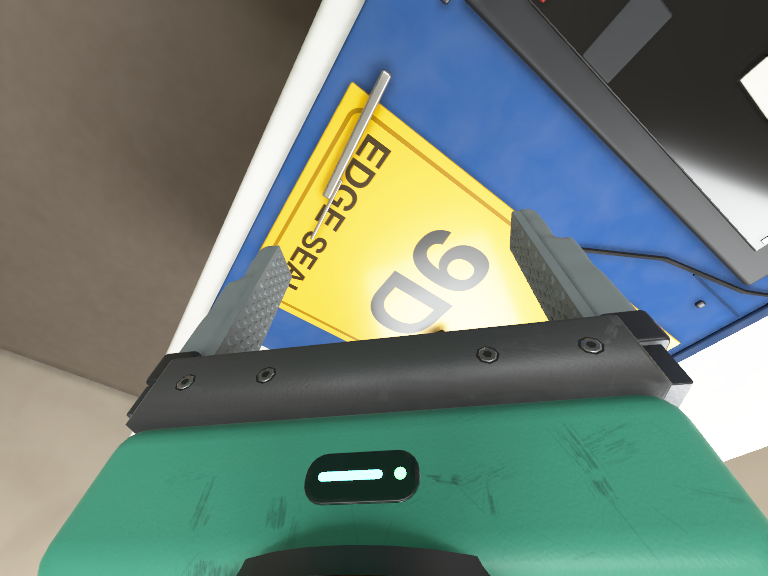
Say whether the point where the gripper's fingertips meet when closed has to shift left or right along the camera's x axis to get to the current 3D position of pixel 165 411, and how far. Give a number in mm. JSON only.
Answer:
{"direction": "left", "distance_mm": 53}

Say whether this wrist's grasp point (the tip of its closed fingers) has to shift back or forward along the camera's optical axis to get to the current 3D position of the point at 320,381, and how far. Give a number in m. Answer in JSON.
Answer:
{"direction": "back", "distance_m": 0.090}

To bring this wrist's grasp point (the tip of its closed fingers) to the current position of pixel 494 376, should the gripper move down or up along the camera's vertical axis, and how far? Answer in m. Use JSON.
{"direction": "down", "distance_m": 0.038}

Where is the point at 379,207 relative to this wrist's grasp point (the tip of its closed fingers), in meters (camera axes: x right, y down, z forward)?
(-0.009, -0.067, 0.195)

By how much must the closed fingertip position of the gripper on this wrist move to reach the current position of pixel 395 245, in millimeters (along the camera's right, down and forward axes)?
(9, -29, 222)

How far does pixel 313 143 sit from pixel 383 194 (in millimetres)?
85

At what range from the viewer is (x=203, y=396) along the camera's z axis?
76 mm

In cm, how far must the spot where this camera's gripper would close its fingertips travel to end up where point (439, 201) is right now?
20.9

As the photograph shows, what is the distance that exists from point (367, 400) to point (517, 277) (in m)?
0.379

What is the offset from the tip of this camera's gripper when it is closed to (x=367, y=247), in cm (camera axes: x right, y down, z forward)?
(-2.4, -2.7, 22.5)

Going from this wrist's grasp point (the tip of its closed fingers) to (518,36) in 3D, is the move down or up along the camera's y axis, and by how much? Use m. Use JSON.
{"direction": "up", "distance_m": 0.179}

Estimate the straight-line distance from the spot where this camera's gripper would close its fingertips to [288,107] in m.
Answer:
0.232

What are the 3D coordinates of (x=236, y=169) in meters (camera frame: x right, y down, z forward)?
(-0.485, -0.389, 1.090)

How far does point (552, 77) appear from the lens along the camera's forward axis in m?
0.278

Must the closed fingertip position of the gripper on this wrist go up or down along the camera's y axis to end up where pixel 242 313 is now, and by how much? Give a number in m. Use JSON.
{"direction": "down", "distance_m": 0.030}

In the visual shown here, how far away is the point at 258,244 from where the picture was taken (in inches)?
15.59

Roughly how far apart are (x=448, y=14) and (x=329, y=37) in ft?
0.325

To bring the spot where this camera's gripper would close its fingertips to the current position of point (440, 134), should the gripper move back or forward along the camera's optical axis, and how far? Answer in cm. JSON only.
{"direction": "forward", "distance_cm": 15.4}

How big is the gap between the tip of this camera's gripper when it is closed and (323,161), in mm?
209

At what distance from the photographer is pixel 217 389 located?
76mm
